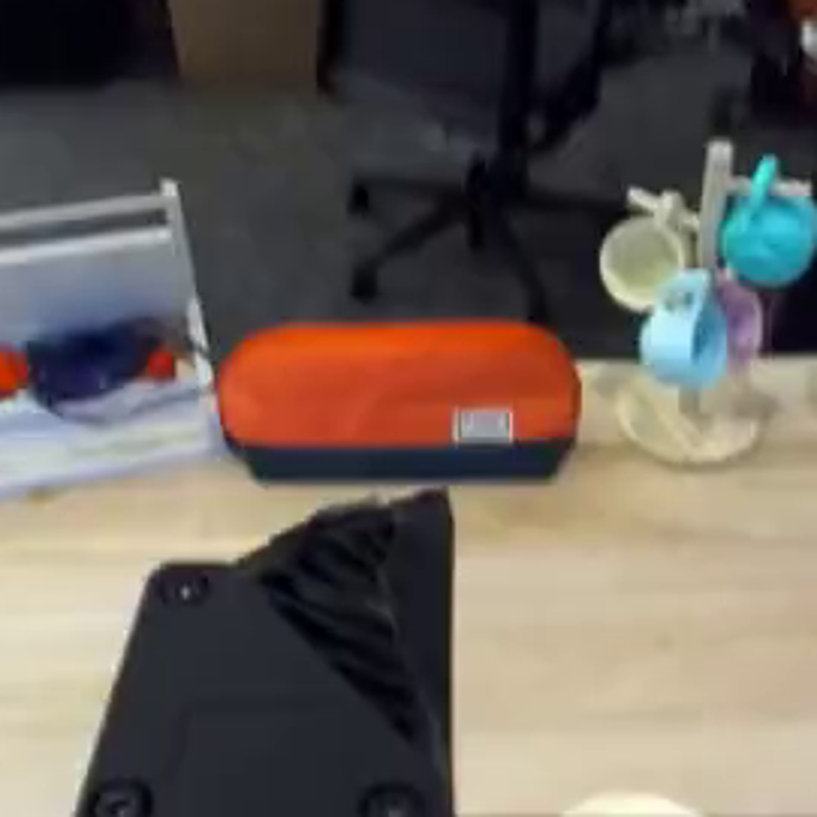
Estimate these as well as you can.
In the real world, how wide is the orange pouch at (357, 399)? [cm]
The orange pouch at (357, 399): about 10.2 cm.
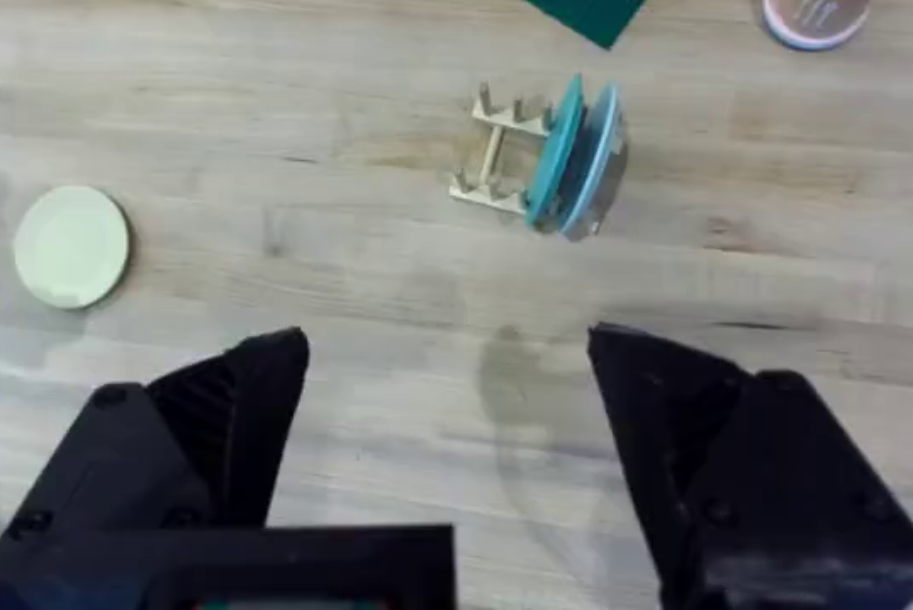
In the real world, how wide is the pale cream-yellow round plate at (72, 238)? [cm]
The pale cream-yellow round plate at (72, 238): about 11.8 cm.
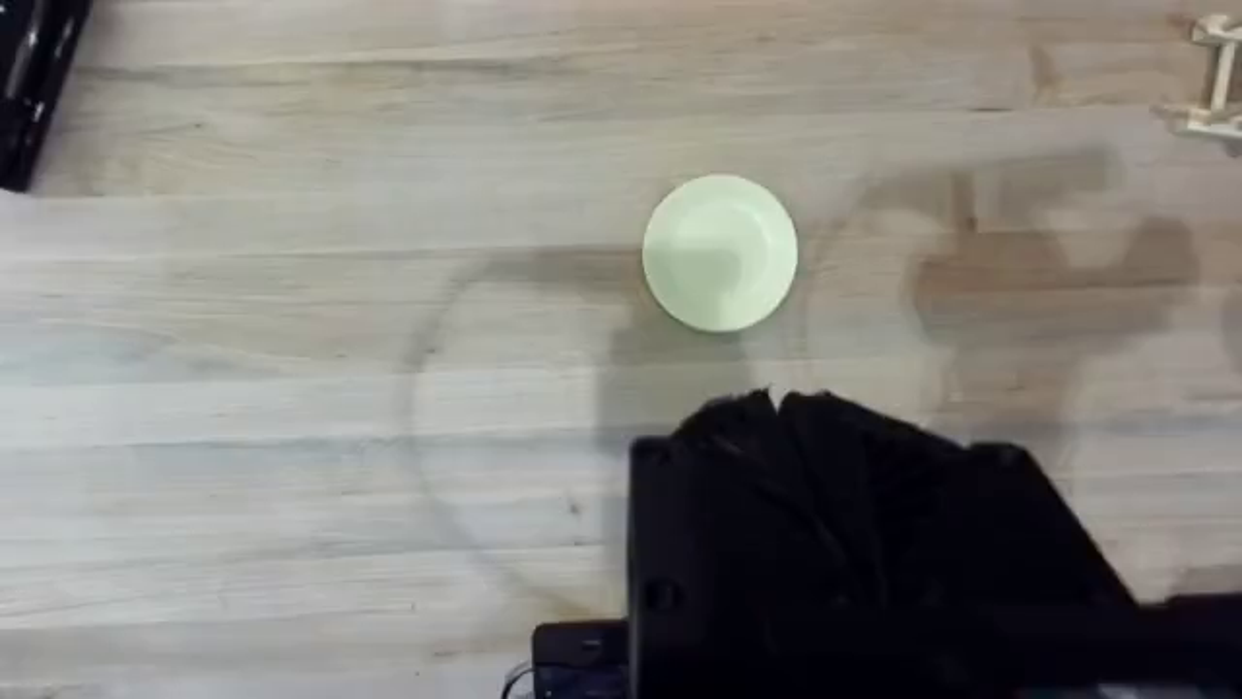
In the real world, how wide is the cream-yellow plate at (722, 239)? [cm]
The cream-yellow plate at (722, 239): about 11.4 cm.
